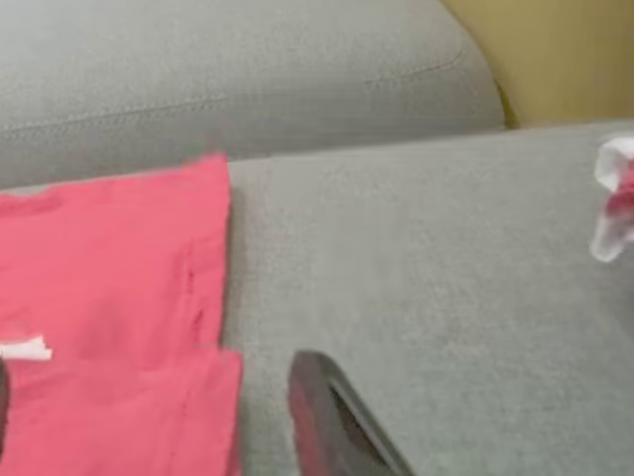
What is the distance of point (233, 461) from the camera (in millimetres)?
154

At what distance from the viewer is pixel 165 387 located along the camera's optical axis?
17.2cm

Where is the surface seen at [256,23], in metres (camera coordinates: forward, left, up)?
(0.589, 0.051, 0.173)

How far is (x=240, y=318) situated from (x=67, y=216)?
10.8cm

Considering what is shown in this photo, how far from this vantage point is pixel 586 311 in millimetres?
228

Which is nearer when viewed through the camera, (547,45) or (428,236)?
(428,236)

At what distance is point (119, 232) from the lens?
266mm

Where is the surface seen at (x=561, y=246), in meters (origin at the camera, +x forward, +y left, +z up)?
(0.260, -0.079, -0.004)

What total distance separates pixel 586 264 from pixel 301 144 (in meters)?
0.311

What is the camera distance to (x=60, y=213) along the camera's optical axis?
289 millimetres

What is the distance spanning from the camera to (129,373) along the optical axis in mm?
184

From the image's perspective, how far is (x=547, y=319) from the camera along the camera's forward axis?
0.224m

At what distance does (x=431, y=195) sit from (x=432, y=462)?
0.144 meters

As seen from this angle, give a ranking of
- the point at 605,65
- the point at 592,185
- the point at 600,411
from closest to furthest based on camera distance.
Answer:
the point at 600,411 → the point at 592,185 → the point at 605,65

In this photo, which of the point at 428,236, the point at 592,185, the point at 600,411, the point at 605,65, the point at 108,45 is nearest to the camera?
the point at 600,411

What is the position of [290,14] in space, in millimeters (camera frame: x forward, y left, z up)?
(602, 25, 181)

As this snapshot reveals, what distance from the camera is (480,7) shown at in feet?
2.177

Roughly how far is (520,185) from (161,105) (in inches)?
11.85

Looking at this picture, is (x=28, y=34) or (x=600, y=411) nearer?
(x=600, y=411)

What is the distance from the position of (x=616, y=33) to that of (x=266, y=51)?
22.7 centimetres

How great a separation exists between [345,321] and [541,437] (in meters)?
0.064

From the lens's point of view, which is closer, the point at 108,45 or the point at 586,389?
the point at 586,389

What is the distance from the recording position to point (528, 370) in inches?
8.09
